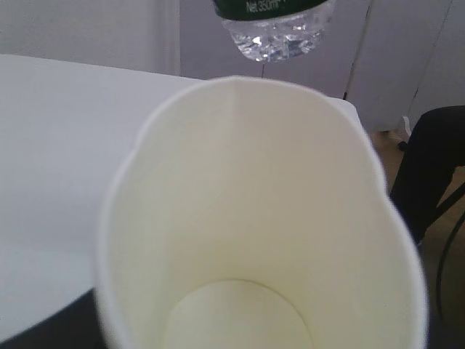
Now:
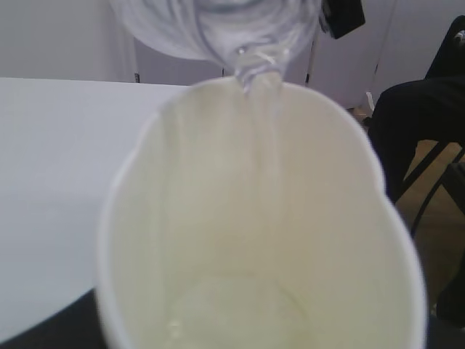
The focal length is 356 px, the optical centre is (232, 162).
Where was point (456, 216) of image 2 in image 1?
out of view
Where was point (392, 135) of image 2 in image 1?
[428, 158]
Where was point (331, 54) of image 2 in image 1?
[371, 74]
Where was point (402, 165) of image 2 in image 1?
[436, 190]
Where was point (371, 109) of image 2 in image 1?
[407, 134]
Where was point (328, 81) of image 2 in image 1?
[365, 102]
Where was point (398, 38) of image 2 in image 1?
[441, 65]
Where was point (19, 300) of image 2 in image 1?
[85, 247]
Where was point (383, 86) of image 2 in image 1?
[421, 111]
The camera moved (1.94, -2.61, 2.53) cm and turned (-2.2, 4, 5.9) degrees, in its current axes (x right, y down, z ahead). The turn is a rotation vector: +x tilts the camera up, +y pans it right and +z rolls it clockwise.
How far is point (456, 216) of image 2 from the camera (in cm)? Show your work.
In image 1: out of view, so can't triangulate
Estimated depth ≈ 141.8 cm
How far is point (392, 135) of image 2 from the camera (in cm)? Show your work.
In image 1: (428, 158)
Lens distortion: small
Corrected for the turn = (428, 158) rotated by (2.2, -4, -5.9) degrees = (395, 126)
Shift in y = 126 − 135 = -9 px, too small to triangulate
Estimated depth ≈ 105.2 cm
